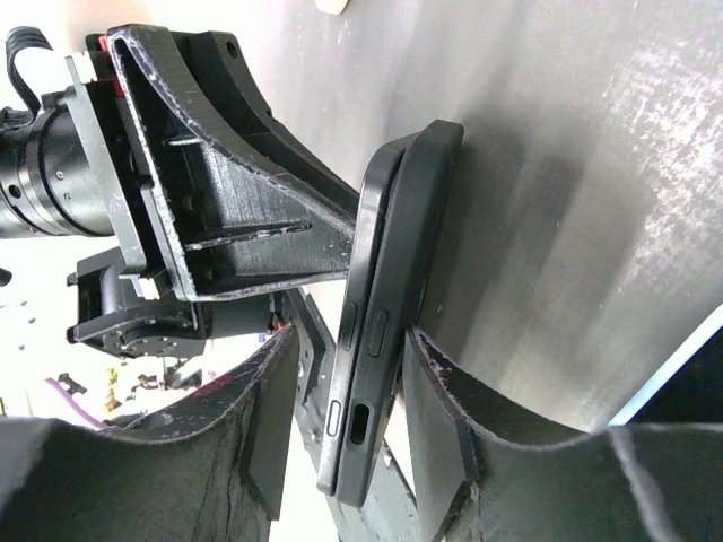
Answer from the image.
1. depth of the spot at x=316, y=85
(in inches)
About 11.8in
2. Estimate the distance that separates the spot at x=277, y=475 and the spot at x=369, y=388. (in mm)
About 46mm
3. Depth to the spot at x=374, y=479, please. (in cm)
About 26.8cm
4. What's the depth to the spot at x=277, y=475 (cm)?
About 10.8cm
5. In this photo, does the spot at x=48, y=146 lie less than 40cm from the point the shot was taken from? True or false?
True
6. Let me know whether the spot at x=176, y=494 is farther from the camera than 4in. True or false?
False
